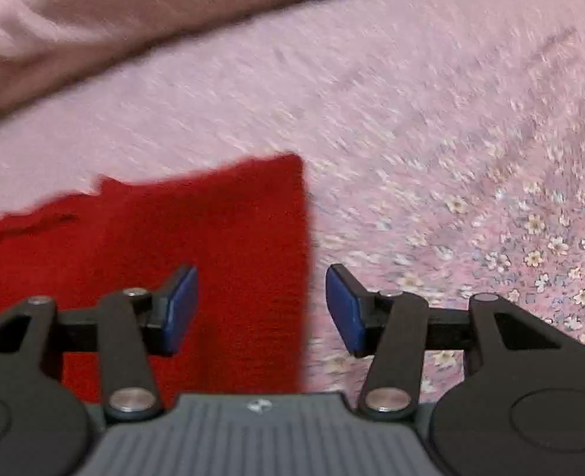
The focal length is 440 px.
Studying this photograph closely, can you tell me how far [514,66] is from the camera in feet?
1.007

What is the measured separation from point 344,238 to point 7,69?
557mm

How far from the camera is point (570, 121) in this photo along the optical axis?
237mm

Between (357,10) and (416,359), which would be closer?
(416,359)

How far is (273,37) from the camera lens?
1.541 feet

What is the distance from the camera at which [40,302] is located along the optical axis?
3.30 inches

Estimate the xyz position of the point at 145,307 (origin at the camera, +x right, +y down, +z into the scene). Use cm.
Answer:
(-3.4, 1.7, 9.8)

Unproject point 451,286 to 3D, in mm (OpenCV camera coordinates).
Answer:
(72, 24, 190)

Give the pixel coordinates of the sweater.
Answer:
(137,252)

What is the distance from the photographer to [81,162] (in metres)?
0.374

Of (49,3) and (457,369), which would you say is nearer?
(457,369)

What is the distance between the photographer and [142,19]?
1.674 ft

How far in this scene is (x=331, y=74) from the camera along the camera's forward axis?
37.1 centimetres

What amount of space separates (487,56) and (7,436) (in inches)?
15.65

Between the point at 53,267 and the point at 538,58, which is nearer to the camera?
the point at 53,267

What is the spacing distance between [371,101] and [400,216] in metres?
0.132

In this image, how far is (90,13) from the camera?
19.24 inches

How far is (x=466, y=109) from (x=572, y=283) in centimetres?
15.7
